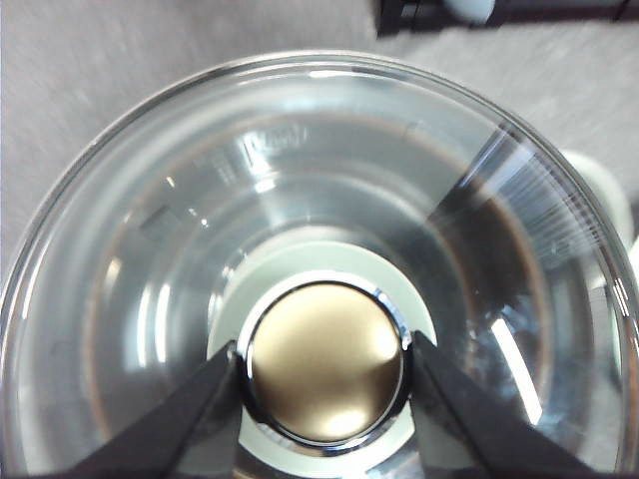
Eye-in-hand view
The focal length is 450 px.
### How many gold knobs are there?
Just one.

### Along the viewing direction, how far away is the spot at <51, 297>? Report lengths in millimetres. Reply in plain English.
Seen from the camera, the spot at <51, 297> lies at a depth of 186 millimeters.

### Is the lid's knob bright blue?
No, the top of the knob is gold.

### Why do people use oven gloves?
They protect your hands from being burned by hot dishes and pans.

### More than 60 millimeters between the camera and the brass-coloured knob at pixel <325, 360>? Yes or no?
Yes

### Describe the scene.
A clear, round lid with a shiny gold-topped knob is seen close up from above, with dark gripper fingers on either side of the knob. A pale round shape shows beneath the knob. The surface around the lid is grey, with a dark object at the top edge and something whitish on the right.

